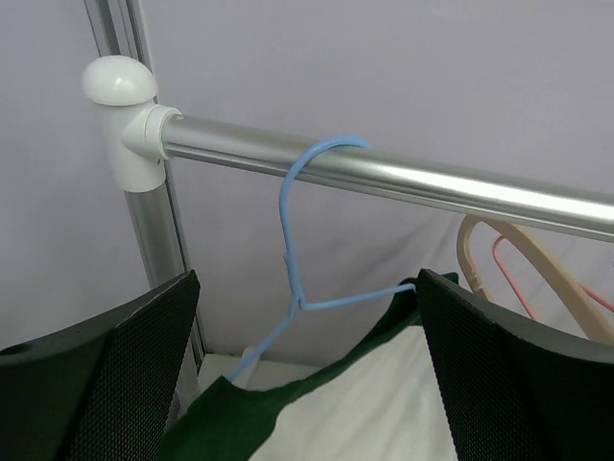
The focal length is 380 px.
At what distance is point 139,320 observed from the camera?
9.9cm

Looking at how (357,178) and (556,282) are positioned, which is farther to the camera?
(556,282)

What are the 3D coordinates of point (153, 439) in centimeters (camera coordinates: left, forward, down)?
(4.5, 10.7, 5.9)

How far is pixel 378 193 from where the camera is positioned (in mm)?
167

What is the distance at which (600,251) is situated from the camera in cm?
46.9

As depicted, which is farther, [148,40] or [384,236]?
[384,236]

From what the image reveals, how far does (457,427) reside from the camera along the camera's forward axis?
0.110 m

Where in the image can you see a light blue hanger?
[294,259]

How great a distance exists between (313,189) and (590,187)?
309mm

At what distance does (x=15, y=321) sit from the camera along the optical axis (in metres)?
0.265

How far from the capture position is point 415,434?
1.380 feet

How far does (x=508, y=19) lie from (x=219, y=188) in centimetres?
33.6

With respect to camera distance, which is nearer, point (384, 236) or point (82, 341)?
point (82, 341)

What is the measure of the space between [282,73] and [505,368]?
1.108 ft

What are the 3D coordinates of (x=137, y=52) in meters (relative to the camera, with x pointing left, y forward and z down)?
(0.162, 0.348, -0.170)

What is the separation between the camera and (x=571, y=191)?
15.3 cm

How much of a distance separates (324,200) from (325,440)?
255mm

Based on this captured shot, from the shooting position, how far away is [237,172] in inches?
17.17
